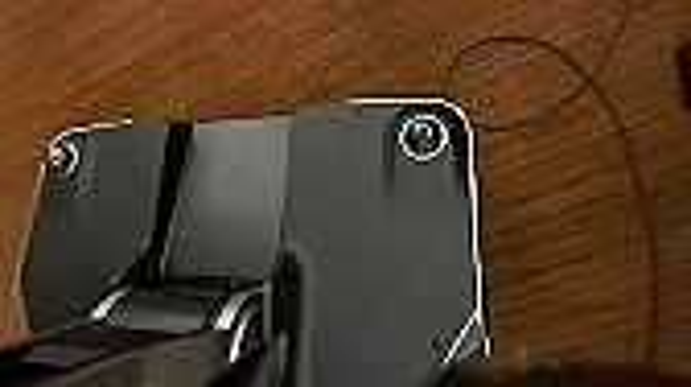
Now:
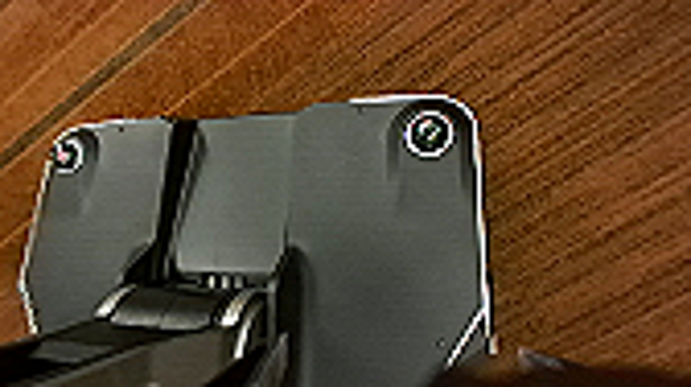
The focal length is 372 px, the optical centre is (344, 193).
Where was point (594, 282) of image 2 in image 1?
[580, 342]
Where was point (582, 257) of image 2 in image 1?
[573, 316]
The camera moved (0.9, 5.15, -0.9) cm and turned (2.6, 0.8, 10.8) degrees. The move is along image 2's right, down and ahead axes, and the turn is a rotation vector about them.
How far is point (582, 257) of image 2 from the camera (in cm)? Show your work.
Same point in image 1: (573, 316)
Lens distortion: small
Corrected for the turn = (573, 316) rotated by (-2.6, -0.8, -10.8) degrees = (590, 289)
Parallax in y = 289 − 257 = 32 px
Pixels from centre = 289 − 193 = 96 px
Depth = (focal length × move down − pixels from centre × move ahead) / parallax = (372 × 5.15 − 96 × (-0.9)) / 32 = (1915.8 − (-86.4)) / 32 = 2002.2 / 32 = 62.6 cm
